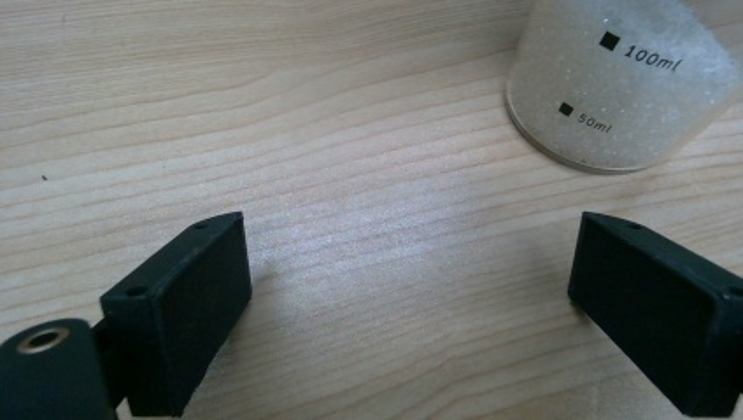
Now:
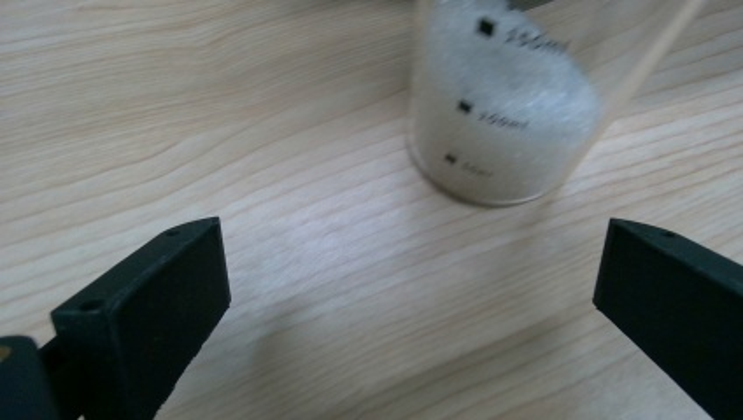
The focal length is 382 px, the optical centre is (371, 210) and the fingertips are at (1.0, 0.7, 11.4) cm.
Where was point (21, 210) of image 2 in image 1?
[107, 121]
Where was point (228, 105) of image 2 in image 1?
[319, 47]
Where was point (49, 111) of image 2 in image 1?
[141, 33]
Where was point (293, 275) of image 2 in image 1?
[380, 214]
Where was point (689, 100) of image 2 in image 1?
out of view
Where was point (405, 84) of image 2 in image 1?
[503, 46]
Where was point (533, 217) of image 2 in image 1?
[636, 189]
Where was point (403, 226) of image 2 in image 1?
[498, 180]
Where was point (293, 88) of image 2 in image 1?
[386, 38]
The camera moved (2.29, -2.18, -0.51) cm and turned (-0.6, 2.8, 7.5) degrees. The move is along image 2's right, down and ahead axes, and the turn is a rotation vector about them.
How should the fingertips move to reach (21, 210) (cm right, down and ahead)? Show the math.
Match in image 1: (107, 121)
Lens distortion: small
Corrected for the turn = (107, 121) rotated by (0.6, -2.8, -7.5) degrees = (68, 151)
Disparity in y = 151 − 210 = -59 px
Pixels from centre = 151 − 210 = -59 px
Depth = (focal length × move down − pixels from centre × move ahead) ÷ disparity = (382 × (-2.18) − (-59) × (-0.51)) ÷ (-59) = (-832.76 − 30.09) ÷ (-59) = -862.85 ÷ (-59) = 14.6 cm
Right of the camera = (x − centre x) × depth ÷ focal length = (21 − 371) × 14.6 ÷ 382 = -13.4 cm
Down from the camera = (y − centre y) × depth ÷ focal length = (210 − 210) × 14.6 ÷ 382 = 0.0 cm
From the fingertips = (right, down, depth) − fingertips = (-13.4, 0.0, 14.6) − (1.0, 0.7, 11.4) = (-14.4, -0.7, 3.2) cm
Between the fingers? no
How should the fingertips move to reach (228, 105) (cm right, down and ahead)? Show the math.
Match in image 1: (319, 47)
Lens distortion: small
Corrected for the turn = (319, 47) rotated by (0.6, -2.8, -7.5) degrees = (278, 50)
Disparity in y = 50 − 105 = -55 px
Pixels from centre = 50 − 210 = -160 px
Depth = (focal length × move down − pixels from centre × move ahead) ÷ disparity = (382 × (-2.18) − (-160) × (-0.51)) ÷ (-55) = (-832.76 − 81.6) ÷ (-55) = -914.36 ÷ (-55) = 16.6 cm
Right of the camera = (x − centre x) × depth ÷ focal length = (228 − 371) × 16.6 ÷ 382 = -6.2 cm
Down from the camera = (y − centre y) × depth ÷ focal length = (105 − 210) × 16.6 ÷ 382 = -4.6 cm
From the fingertips = (right, down, depth) − fingertips = (-6.2, -4.6, 16.6) − (1.0, 0.7, 11.4) = (-7.2, -5.3, 5.2) cm
Between the fingers? no
